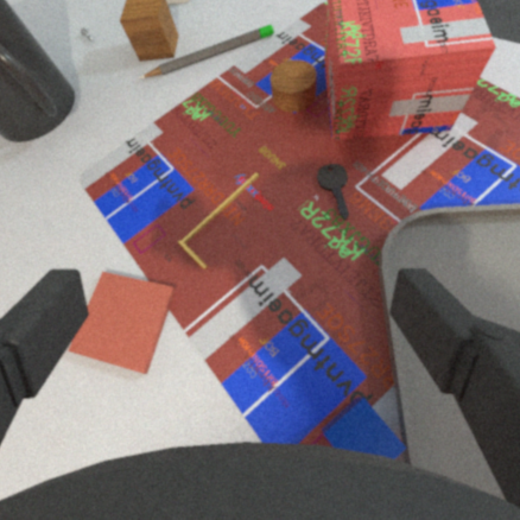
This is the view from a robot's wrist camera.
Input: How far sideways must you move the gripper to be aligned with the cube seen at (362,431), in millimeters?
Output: right by 57 millimeters
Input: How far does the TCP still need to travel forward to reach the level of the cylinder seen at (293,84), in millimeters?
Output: 202 millimeters
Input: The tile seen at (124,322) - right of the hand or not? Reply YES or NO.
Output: NO
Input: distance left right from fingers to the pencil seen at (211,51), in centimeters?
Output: left by 2.5 centimeters
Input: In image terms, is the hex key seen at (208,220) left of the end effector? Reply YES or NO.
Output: YES
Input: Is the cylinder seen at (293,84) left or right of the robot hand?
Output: right
